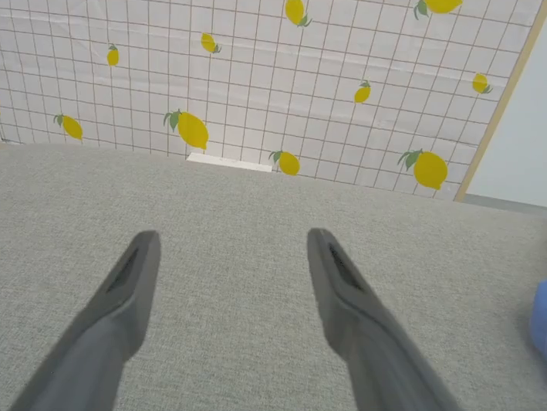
The picture puts pixel (505, 73) at a depth of 88 centimetres.
Along the camera's viewing axis, pixel (278, 46) is 88 centimetres out.
Pixel (133, 117) sits 98 centimetres from the camera.
The straight-line distance between pixel (353, 171) and pixel (278, 46) is 36 centimetres.
A string stretched from pixel (447, 84) to pixel (546, 26) would measure 33 centimetres.
In camera coordinates, pixel (447, 84) has a depth of 89 centimetres.
